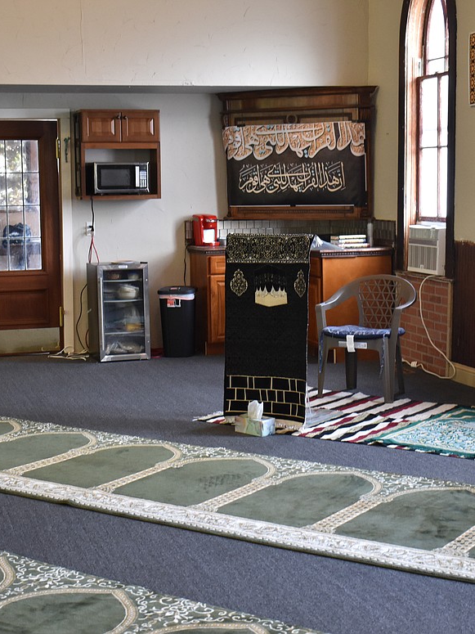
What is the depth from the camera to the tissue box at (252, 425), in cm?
628.5
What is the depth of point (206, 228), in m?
9.492
